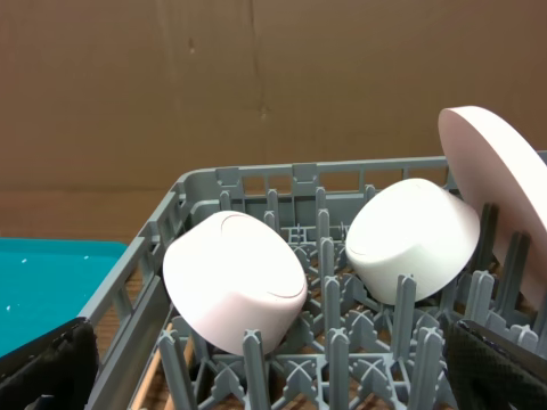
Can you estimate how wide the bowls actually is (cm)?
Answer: Approximately 10.4 cm.
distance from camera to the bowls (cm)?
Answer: Approximately 24.5 cm.
